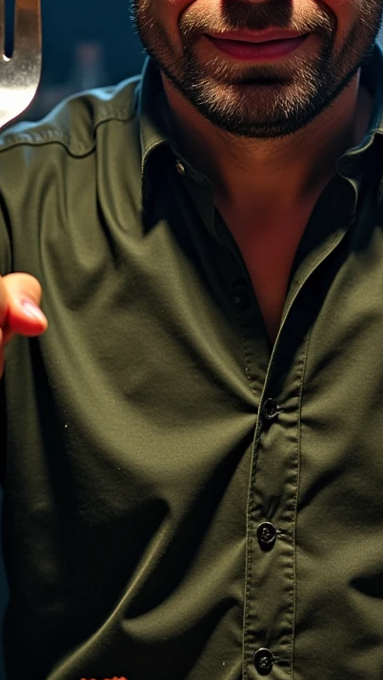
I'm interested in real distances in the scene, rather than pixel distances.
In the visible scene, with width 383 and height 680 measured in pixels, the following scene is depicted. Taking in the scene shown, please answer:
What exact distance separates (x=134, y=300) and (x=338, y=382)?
0.25 metres

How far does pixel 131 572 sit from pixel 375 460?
0.29 metres

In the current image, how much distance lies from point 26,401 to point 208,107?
387 millimetres

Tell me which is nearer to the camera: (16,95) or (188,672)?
(16,95)

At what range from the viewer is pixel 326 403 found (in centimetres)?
163

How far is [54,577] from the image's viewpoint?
1.68m

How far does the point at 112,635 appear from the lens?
1.63m

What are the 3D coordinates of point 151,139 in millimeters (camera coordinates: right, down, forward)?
(-47, -232, 1739)

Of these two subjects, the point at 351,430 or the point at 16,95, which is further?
the point at 351,430

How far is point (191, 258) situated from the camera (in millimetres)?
1707

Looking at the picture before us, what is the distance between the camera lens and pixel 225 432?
5.34 feet

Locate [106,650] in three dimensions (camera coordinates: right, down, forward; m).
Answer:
(-0.09, 0.33, 1.63)

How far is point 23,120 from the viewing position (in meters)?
3.65

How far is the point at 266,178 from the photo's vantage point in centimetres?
173

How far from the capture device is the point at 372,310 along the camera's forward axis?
1659 millimetres

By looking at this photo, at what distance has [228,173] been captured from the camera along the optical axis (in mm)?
1746

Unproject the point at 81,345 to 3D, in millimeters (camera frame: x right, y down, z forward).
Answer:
(-123, 5, 1696)

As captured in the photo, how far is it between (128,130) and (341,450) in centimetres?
49

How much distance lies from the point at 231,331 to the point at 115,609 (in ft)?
1.06

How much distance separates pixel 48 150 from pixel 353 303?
44 cm

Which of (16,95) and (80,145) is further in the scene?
(80,145)
